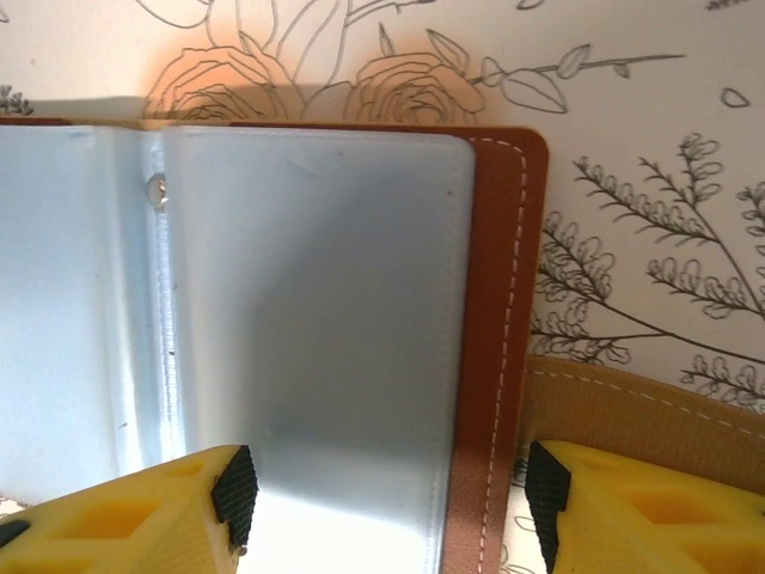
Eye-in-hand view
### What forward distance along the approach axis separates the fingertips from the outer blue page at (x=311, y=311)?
Approx. 0.006 m.

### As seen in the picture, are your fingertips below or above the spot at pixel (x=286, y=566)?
Above.

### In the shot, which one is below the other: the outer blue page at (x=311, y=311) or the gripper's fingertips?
The gripper's fingertips.

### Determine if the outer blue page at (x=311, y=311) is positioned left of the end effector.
Yes.

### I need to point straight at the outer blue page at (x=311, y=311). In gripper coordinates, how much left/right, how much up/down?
0.015 m to the left / 0.031 m up.

